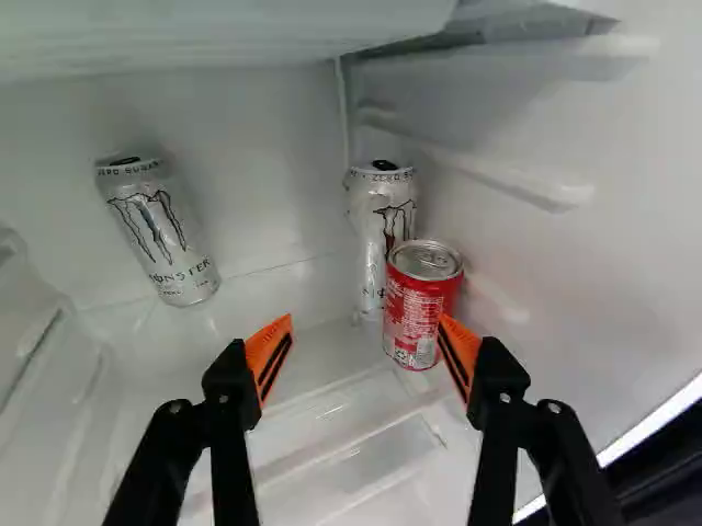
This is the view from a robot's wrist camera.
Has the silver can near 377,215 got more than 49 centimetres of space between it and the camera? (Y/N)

N

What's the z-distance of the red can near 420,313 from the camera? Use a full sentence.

The red can near 420,313 is at a depth of 18.5 centimetres.

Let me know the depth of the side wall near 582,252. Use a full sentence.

From the lens, the side wall near 582,252 is about 13.6 centimetres away.

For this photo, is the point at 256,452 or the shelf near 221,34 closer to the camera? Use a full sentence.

Out of the point at 256,452 and the shelf near 221,34, closest to the camera is the shelf near 221,34.

